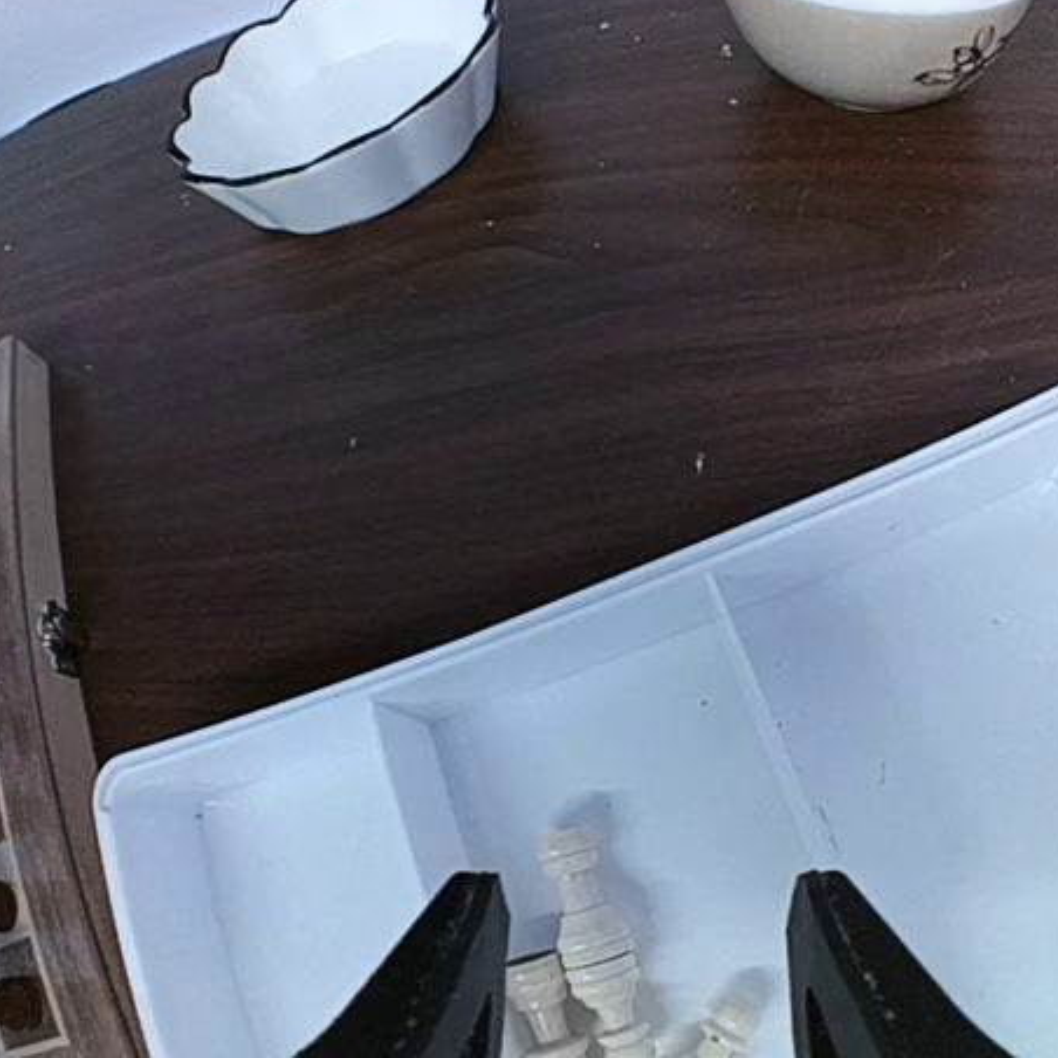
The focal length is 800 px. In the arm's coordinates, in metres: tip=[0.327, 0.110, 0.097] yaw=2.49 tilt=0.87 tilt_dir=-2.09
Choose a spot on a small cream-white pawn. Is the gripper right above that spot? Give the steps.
Small cream-white pawn: pixel (729, 1028)
Going straight down, the gripper lands at: (704, 884)
Error right in the picture ≈ 0.005 m
Error up in the picture ≈ -0.035 m
Picture right, in the arm's axes = (cos(yaw), sin(yaw)) = (cos(2.49), sin(2.49)) = (-0.795, 0.606)
Picture up, in the arm's axes = (-sin(yaw), cos(yaw)) = (-0.606, -0.795)
Move = error right * picture right + error up * picture up = 0.005 * (-0.795, 0.606) + (-0.035) * (-0.606, -0.795) = (0.017, 0.031) m
Target = tip + move = (0.327, 0.110) + (0.017, 0.031) = (0.344, 0.141) m
Length of the move = sqrt(0.017^2 + 0.031^2) = 0.035 m
Lined up (within 0.02 m)? 0.035 >= 0.02, so no
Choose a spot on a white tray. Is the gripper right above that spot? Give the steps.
White tray: pixel (974, 682)
Going straight down, the gripper lands at: (704, 884)
Error right in the picture ≈ 0.067 m
Error up in the picture ≈ 0.044 m
Picture right, in the arm's axes = (cos(yaw), sin(yaw)) = (cos(2.49), sin(2.49)) = (-0.795, 0.606)
Picture up, in the arm's axes = (-sin(yaw), cos(yaw)) = (-0.606, -0.795)
Move = error right * picture right + error up * picture up = 0.067 * (-0.795, 0.606) + 0.044 * (-0.606, -0.795) = (-0.080, 0.006) m
Target = tip + move = (0.327, 0.110) + (-0.080, 0.006) = (0.247, 0.116) m
Length of the move = sqrt((-0.080)^2 + 0.006^2) = 0.080 m
Lined up (within 0.02 m)? 0.080 >= 0.02, so no
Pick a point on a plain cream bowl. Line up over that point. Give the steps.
Plain cream bowl: pixel (881, 22)
Going straight down, the gripper lands at: (704, 884)
Error right in the picture ≈ 0.072 m
Error up in the picture ≈ 0.222 m
Picture right, in the arm's axes = (cos(yaw), sin(yaw)) = (cos(2.49), sin(2.49)) = (-0.795, 0.606)
Picture up, in the arm's axes = (-sin(yaw), cos(yaw)) = (-0.606, -0.795)
Move = error right * picture right + error up * picture up = 0.072 * (-0.795, 0.606) + 0.222 * (-0.606, -0.795) = (-0.192, -0.133) m
Target = tip + move = (0.327, 0.110) + (-0.192, -0.133) = (0.135, -0.023) m
Length of the move = sqrt((-0.192)^2 + (-0.133)^2) = 0.234 m
Lined up before moving (within 0.02 m)? 0.234 >= 0.02, so no
